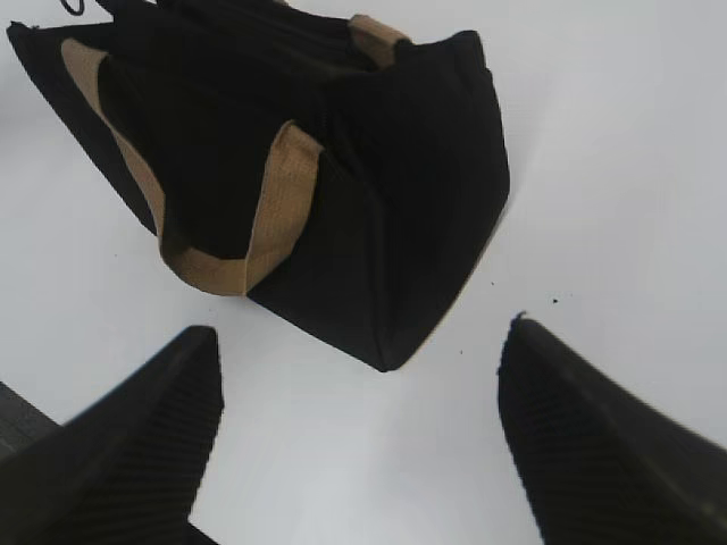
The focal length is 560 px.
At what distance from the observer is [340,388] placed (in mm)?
379

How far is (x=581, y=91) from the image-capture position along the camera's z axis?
421 millimetres

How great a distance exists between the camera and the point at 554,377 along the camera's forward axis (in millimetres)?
93

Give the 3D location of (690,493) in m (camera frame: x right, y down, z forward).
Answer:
(0.036, 0.027, 0.063)

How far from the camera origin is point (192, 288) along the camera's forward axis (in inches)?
16.57

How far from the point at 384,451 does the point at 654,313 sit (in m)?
0.196

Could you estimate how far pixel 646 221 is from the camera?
38.2 cm

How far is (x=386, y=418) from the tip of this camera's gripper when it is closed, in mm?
262

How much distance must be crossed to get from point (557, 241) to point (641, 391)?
0.109 metres

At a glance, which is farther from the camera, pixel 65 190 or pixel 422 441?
pixel 65 190

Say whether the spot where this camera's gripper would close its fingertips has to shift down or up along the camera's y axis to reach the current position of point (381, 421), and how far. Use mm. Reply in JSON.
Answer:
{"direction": "down", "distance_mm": 87}

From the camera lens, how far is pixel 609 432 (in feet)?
0.254

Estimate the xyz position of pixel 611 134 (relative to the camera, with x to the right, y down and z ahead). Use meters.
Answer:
(0.178, -0.085, 0.406)

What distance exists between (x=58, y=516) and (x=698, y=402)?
373mm

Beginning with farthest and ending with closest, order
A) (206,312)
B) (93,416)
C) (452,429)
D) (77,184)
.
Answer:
1. (77,184)
2. (206,312)
3. (452,429)
4. (93,416)

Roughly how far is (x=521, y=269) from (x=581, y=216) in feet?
0.185

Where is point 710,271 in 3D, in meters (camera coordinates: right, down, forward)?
(0.224, 0.013, 0.365)

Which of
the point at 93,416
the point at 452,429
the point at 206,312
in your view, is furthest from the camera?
the point at 206,312

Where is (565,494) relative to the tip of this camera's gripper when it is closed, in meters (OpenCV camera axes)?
(0.033, 0.014, -0.031)

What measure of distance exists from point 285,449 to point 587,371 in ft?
1.024

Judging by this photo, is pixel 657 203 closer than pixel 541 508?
No

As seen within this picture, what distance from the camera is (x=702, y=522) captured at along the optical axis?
0.184 ft

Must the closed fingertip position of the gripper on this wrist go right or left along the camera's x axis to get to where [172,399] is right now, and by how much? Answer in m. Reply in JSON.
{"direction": "left", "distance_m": 0.031}

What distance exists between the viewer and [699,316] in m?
0.358

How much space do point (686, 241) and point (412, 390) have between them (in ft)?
0.680

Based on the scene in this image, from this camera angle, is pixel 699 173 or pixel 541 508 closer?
pixel 541 508

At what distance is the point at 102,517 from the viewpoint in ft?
0.226
